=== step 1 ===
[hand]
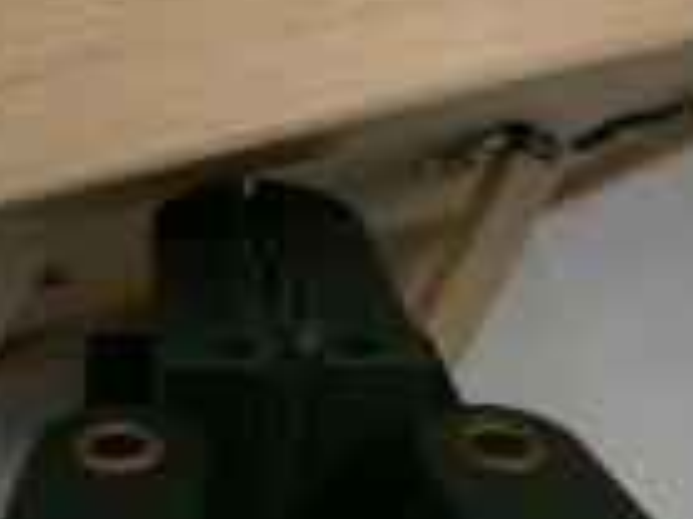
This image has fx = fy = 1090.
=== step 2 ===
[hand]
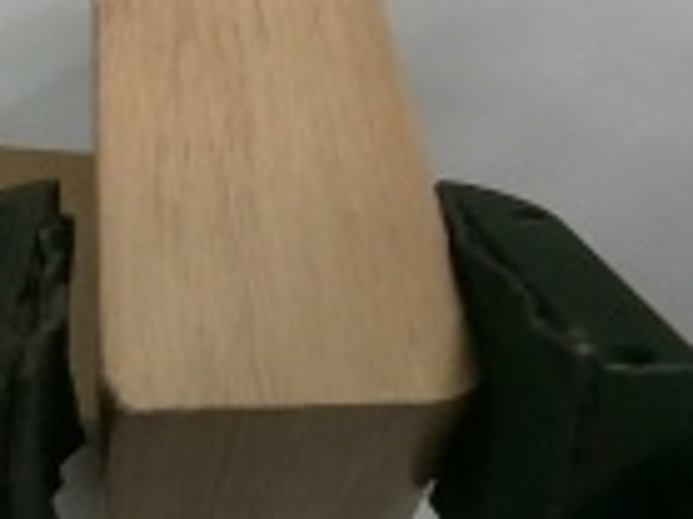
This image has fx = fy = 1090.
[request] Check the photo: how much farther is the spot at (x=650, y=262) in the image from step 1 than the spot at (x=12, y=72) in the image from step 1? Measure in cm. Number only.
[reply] 15.5
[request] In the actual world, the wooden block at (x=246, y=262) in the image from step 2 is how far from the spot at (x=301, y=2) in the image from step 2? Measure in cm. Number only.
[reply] 3.0
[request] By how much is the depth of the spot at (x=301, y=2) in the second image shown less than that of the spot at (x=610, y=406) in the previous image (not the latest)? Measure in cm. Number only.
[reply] 10.6
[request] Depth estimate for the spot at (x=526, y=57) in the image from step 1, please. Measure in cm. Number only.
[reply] 8.4
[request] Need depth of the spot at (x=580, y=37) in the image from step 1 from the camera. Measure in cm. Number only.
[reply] 8.6
